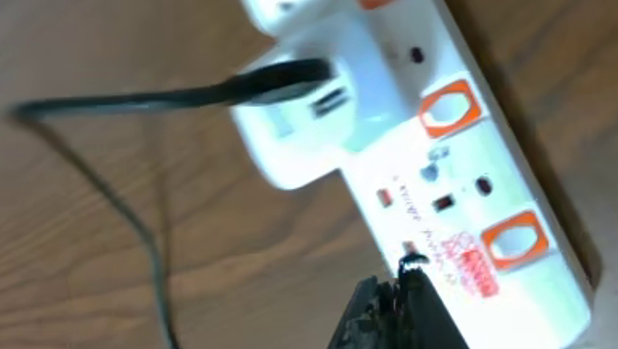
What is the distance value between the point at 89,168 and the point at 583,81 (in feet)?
0.977

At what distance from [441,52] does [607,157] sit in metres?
0.074

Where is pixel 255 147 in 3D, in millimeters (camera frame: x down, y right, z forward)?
(-10, -19, 200)

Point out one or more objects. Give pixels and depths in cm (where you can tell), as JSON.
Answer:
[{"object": "cable", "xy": [141, 102]}, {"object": "socket", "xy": [512, 241], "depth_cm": 18.6}]

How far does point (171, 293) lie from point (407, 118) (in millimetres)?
218

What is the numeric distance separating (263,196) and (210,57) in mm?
78

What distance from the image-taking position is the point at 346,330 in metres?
0.075

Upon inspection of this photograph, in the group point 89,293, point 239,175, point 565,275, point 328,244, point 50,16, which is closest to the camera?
point 565,275

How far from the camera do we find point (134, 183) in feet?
1.098

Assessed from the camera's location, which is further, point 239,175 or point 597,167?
point 239,175

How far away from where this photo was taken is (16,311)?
0.444 meters

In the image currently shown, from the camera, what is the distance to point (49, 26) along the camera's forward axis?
0.345 metres

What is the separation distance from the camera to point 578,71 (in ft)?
0.597

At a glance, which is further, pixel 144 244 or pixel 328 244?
pixel 144 244

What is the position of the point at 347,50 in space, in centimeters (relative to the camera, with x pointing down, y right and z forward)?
(-4.1, 1.3, 16.9)

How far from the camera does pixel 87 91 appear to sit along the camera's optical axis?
33.8 cm

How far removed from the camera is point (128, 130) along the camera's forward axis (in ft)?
1.071

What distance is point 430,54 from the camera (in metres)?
0.190
